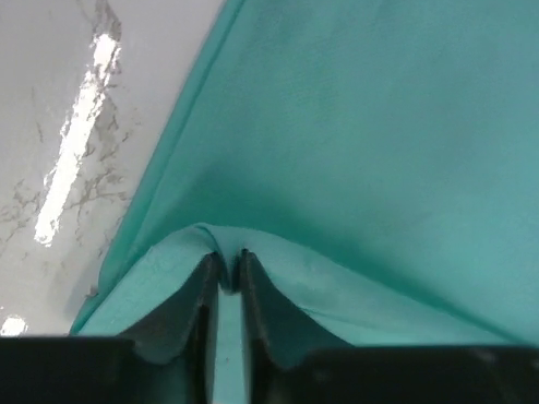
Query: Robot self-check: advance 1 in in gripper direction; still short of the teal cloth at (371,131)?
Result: yes
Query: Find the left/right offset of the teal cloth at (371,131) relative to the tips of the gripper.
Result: For the teal cloth at (371,131): 2.4 in to the right.
